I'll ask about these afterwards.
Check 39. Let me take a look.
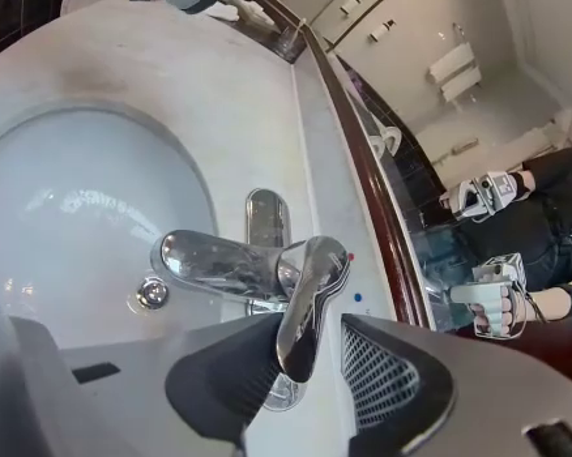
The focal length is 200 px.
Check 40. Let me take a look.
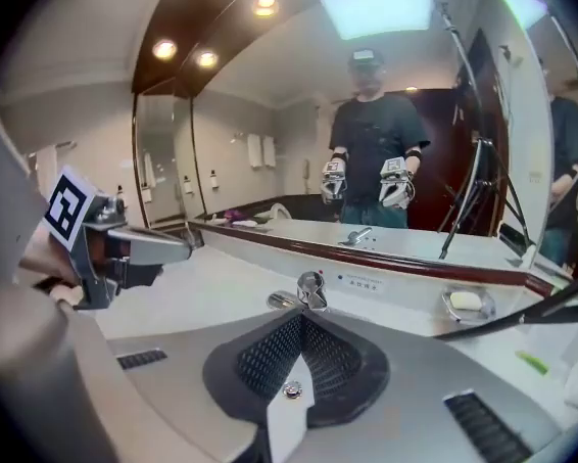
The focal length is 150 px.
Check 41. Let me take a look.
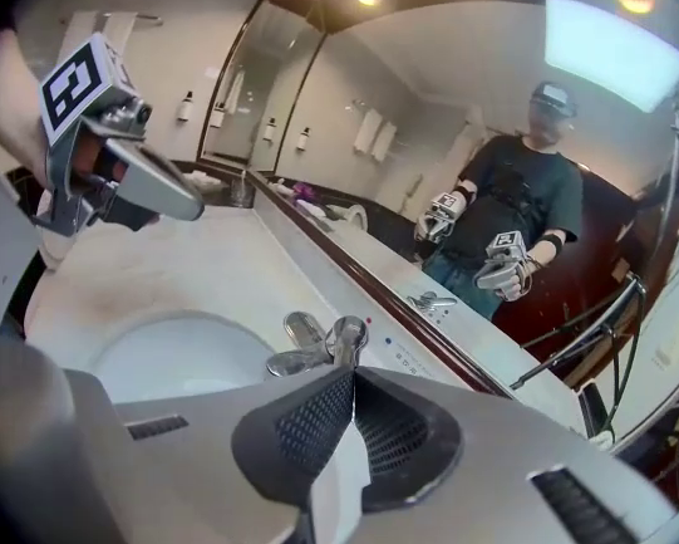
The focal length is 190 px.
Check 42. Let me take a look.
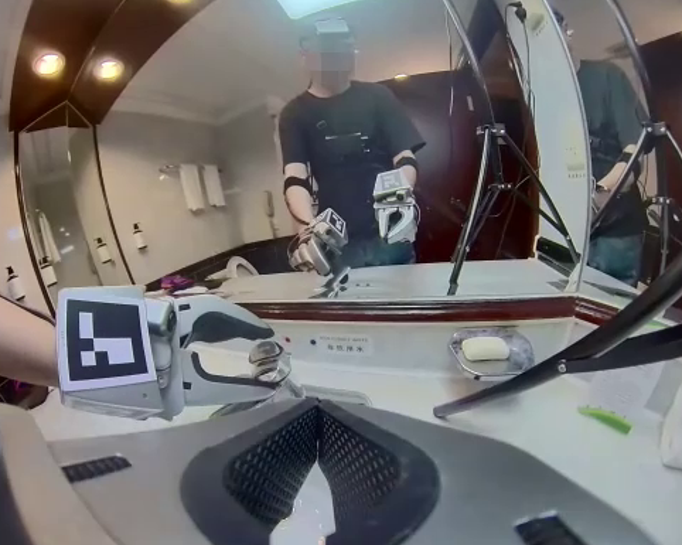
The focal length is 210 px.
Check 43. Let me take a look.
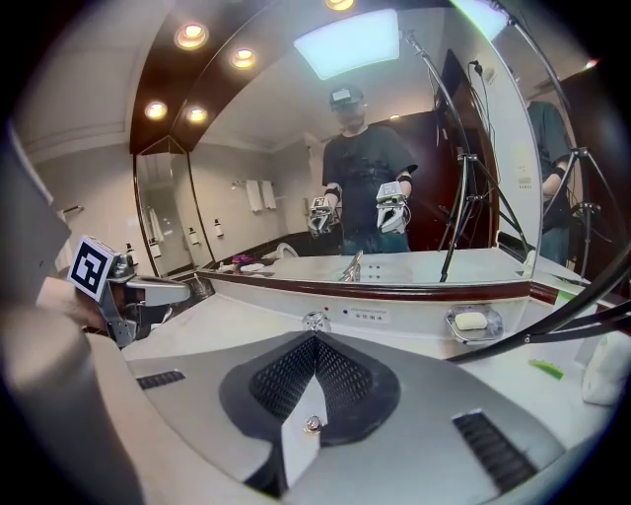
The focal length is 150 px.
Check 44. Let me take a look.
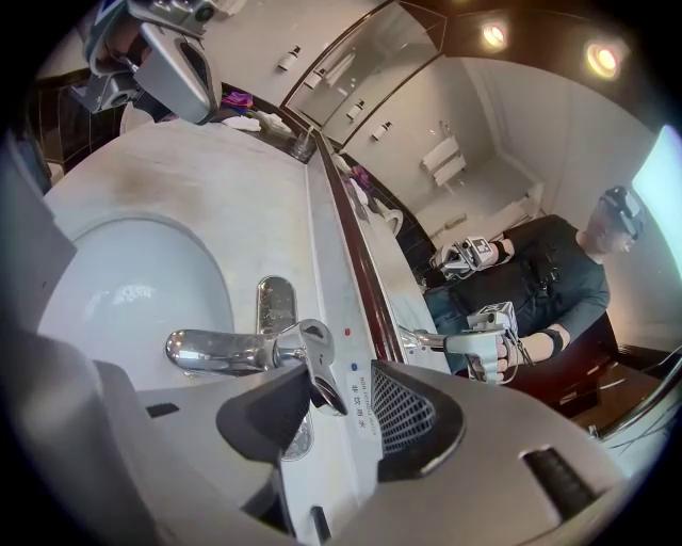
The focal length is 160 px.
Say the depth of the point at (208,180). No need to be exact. 26 cm.
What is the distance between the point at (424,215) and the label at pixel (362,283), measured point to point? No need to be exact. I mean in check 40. Looks like 128 cm.
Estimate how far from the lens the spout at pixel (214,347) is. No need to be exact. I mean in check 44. Somewhere near 10 cm.
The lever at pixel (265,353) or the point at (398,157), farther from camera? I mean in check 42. The farther one is the point at (398,157).
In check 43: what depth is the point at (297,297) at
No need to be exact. It's about 42 cm away.
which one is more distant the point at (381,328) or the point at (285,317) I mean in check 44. The point at (285,317) is further away.
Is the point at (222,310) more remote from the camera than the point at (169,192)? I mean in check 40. No
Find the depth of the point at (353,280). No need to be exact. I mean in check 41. 37 cm.
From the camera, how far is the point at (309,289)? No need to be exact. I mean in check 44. Its depth is about 31 cm.
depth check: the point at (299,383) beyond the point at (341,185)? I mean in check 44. No
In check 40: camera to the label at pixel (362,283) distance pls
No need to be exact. 32 cm, roughly.
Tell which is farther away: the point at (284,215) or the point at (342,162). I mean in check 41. The point at (342,162) is further away.
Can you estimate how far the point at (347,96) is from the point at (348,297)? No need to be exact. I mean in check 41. Roughly 160 cm in a straight line.
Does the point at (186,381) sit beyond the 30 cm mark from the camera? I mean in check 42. No
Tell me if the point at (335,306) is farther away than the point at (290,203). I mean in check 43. No
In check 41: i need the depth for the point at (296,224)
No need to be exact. 51 cm or so.
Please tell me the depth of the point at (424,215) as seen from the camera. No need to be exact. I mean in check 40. 106 cm from the camera.
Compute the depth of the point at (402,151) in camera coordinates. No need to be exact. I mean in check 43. Depth: 63 cm.
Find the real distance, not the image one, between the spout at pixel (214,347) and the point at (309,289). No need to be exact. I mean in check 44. It's about 21 cm.
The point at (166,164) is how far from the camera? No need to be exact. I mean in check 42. The point at (166,164) sits about 120 cm away.
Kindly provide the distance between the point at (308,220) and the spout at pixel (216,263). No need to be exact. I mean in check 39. Estimated: 22 cm.
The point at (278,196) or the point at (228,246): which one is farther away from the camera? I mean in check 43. My answer is the point at (278,196).
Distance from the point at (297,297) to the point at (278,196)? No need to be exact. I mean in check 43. Approximately 186 cm.
